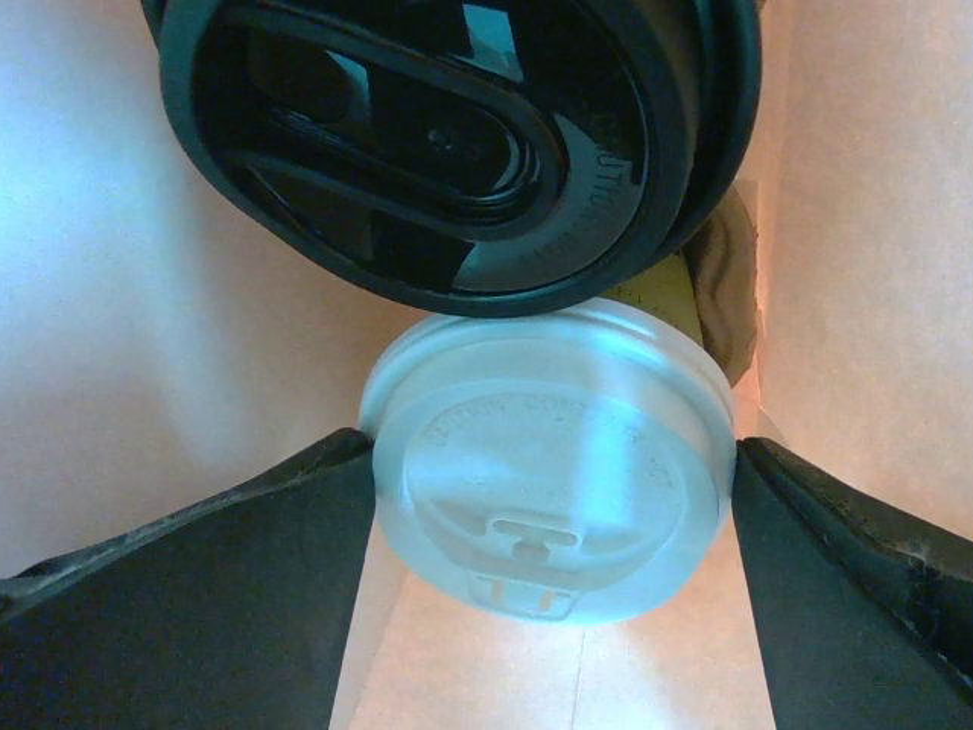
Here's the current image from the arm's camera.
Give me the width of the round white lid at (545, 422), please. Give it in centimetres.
I'd say 7.1 cm.
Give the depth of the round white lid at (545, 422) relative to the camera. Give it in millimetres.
About 121 mm.
